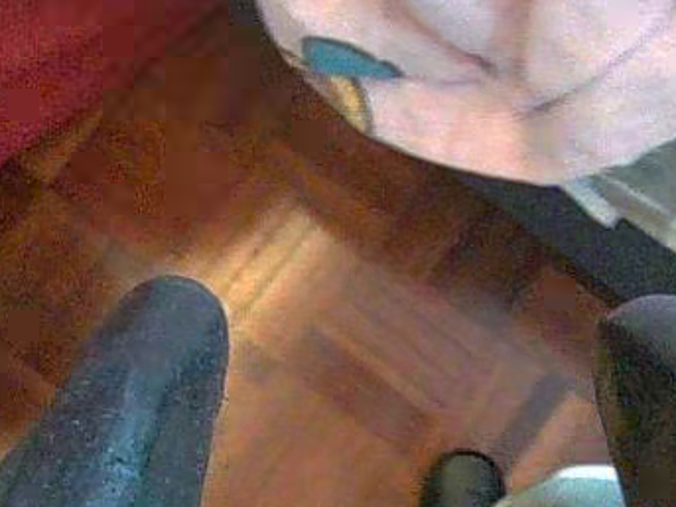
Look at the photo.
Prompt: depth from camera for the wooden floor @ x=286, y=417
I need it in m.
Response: 0.634 m.

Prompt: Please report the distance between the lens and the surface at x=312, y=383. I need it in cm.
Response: 63.7 cm.

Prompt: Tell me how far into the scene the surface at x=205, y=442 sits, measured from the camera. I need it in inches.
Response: 3.6 in.

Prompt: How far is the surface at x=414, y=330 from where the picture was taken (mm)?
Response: 639 mm.

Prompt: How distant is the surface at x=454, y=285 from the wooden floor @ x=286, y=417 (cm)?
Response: 17.1 cm.

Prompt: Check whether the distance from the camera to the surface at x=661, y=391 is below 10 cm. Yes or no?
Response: Yes.

